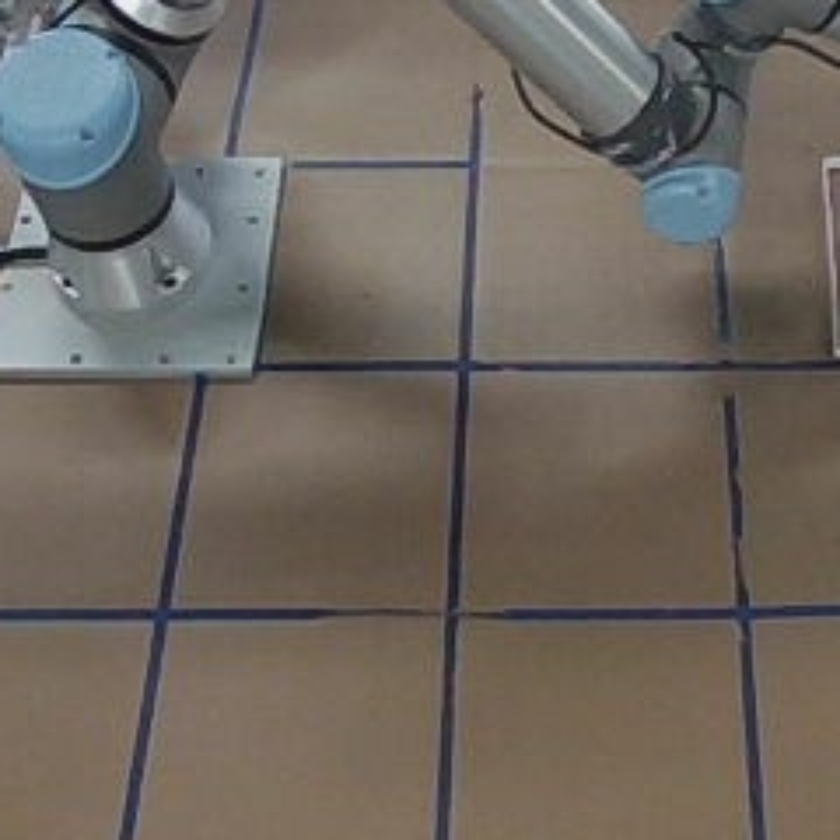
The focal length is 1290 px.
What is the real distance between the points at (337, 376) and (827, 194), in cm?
50.7
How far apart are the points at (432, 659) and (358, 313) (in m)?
0.354
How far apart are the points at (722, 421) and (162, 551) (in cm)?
49.5
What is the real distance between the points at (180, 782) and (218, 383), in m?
0.364
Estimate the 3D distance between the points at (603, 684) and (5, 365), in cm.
62.1
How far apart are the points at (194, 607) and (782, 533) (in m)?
0.494
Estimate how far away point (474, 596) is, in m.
1.069
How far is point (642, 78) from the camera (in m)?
0.924
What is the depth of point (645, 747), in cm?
100.6
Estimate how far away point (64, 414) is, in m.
1.156
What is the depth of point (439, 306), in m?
1.217
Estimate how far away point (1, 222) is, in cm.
125.3
